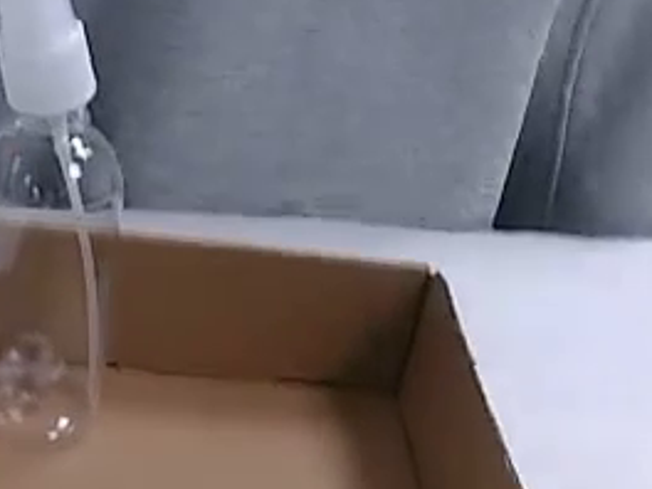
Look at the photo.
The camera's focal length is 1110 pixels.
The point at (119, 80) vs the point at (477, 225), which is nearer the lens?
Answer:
point at (119, 80)
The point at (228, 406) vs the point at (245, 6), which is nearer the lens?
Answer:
point at (228, 406)
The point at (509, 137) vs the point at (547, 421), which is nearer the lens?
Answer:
point at (547, 421)
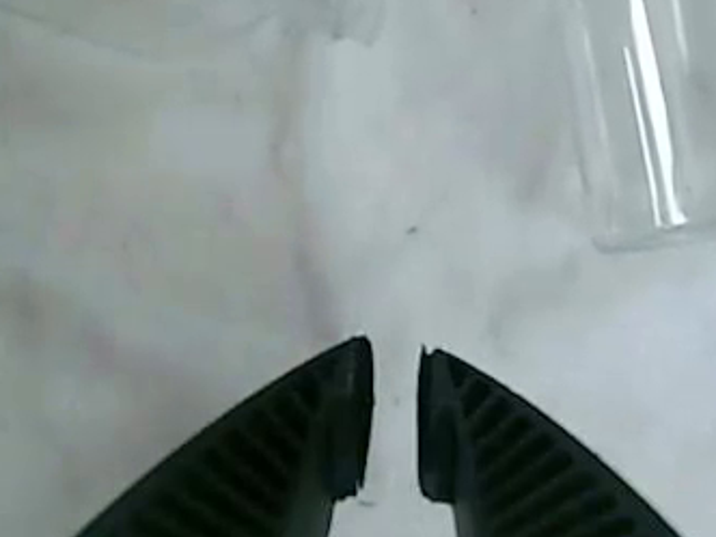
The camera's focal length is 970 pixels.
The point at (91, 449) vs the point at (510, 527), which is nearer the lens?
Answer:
point at (510, 527)
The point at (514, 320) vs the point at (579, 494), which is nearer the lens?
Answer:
point at (579, 494)
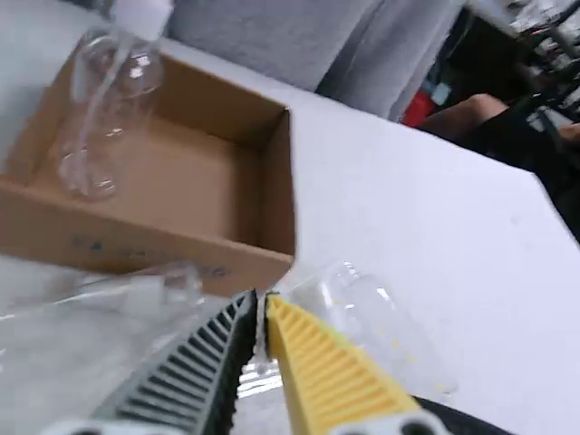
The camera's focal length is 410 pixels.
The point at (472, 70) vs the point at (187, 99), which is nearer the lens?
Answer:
point at (187, 99)
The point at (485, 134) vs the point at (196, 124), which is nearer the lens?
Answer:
point at (196, 124)
